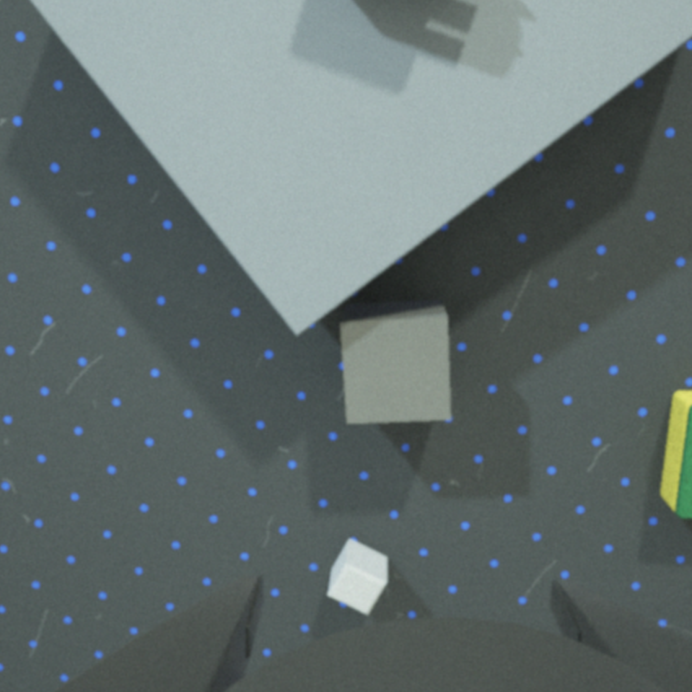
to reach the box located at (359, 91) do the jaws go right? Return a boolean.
False
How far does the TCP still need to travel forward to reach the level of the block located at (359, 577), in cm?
Approximately 19.5 centimeters.
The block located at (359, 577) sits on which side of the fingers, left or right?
Left.
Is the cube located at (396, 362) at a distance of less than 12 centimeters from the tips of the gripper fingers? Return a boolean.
False
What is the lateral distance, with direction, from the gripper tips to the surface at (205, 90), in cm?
7.1 centimeters to the left.
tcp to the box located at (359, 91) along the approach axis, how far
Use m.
Approximately 0.158 meters.
